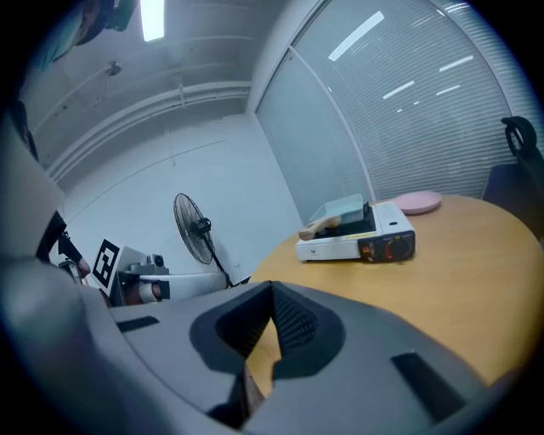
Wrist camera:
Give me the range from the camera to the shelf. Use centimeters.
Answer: not in the image
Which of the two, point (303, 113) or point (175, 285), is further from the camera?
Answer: point (303, 113)
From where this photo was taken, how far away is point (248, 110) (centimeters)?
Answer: roughly 170.9 centimetres
